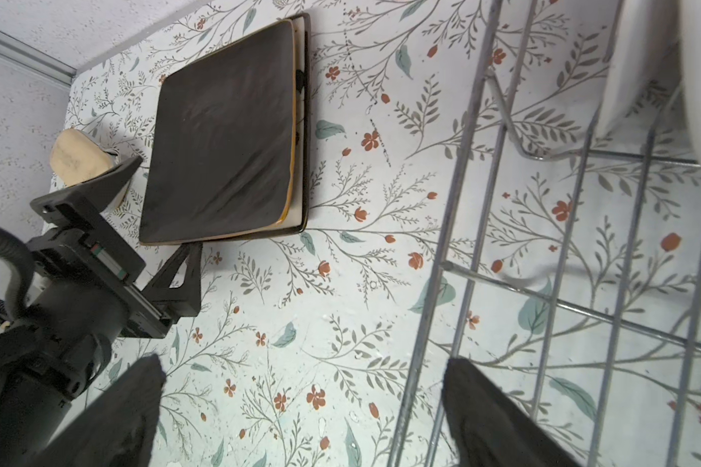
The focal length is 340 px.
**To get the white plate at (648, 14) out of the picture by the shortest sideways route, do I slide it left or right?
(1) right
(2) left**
(1)

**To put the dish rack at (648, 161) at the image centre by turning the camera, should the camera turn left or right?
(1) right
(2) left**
(1)

